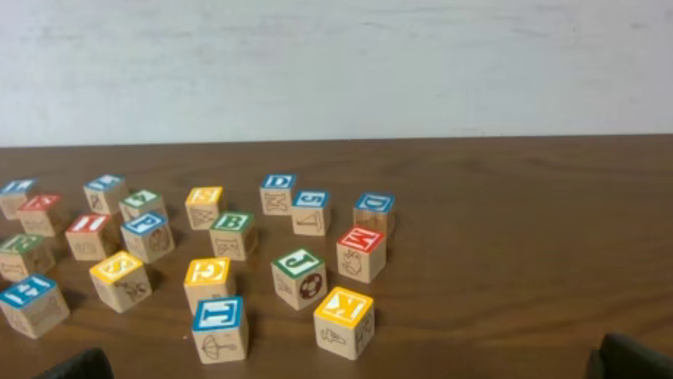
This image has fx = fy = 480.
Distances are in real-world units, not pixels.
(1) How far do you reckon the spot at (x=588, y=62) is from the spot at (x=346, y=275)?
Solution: 407 mm
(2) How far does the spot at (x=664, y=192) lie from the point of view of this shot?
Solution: 470 mm
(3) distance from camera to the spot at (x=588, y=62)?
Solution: 561 mm
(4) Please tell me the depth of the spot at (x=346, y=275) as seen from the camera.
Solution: 379 mm
